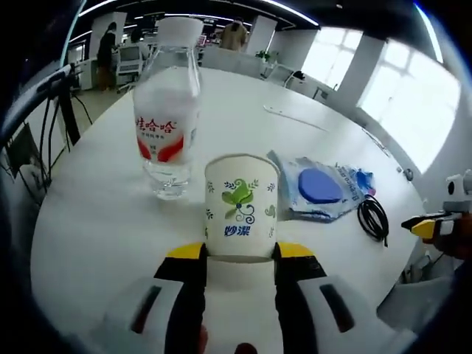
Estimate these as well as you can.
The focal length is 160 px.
> Estimate the paper cup seen at (241, 180)'s real width, not how big it looks in the image. Use inches.
2.1 inches
> Tell me the distance between the paper cup seen at (241, 180) and the blue tissue pack seen at (320, 192). Use inches.
7.3 inches
> Order the paper cup seen at (241, 180) and the blue tissue pack by distance to the camera: which is closest?
the paper cup
